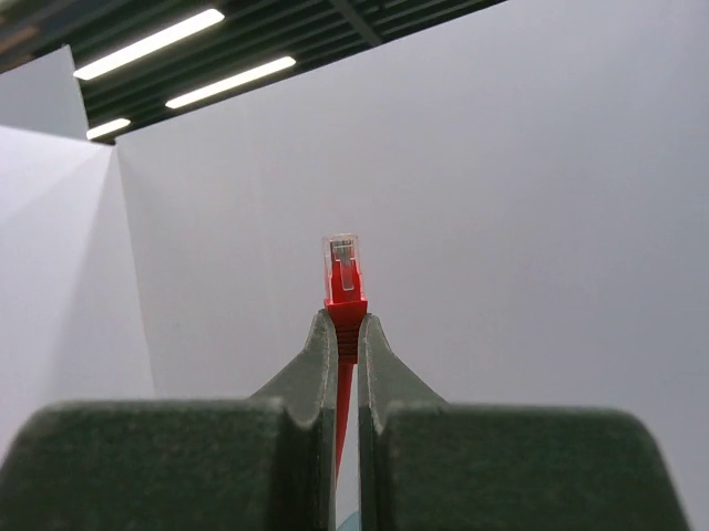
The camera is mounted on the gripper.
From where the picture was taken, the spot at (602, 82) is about 650 millimeters away.
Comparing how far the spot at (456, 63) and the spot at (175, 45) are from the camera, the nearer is the spot at (456, 63).
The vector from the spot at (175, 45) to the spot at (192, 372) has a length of 2461 millimeters.
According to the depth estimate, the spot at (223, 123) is 925 millimeters from the camera.
